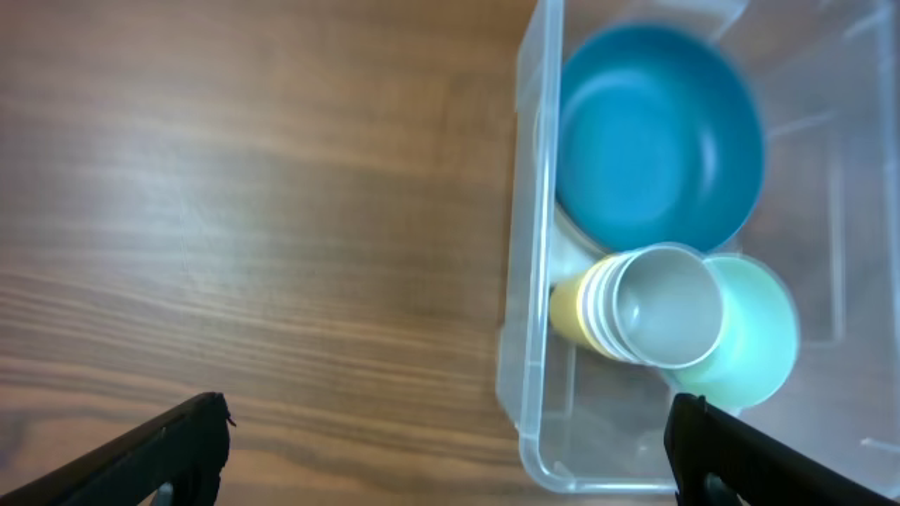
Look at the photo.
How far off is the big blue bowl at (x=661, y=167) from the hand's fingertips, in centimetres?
40.9 centimetres.

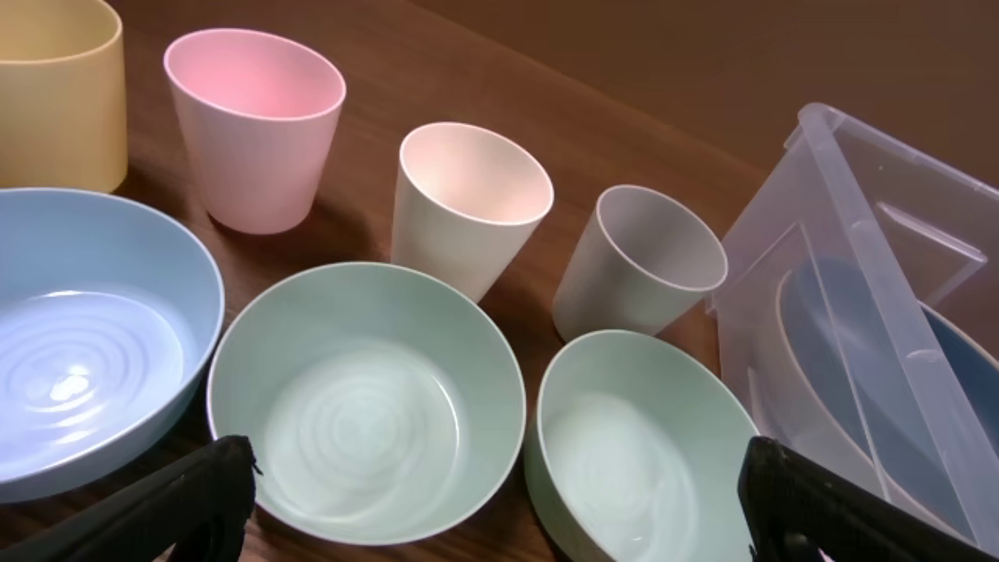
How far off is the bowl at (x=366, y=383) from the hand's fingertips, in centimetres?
16.0 centimetres.

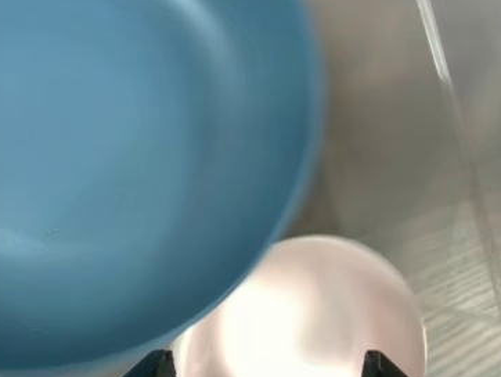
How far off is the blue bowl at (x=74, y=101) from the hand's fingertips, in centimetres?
16.9 centimetres.

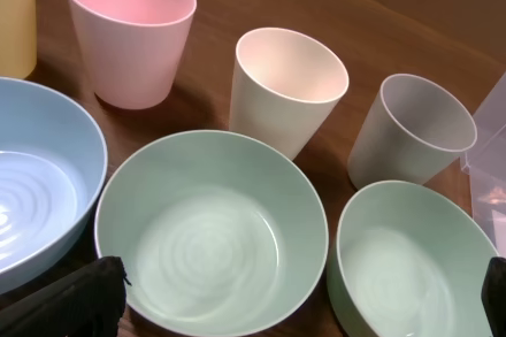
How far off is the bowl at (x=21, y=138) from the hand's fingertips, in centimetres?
21.6 centimetres.

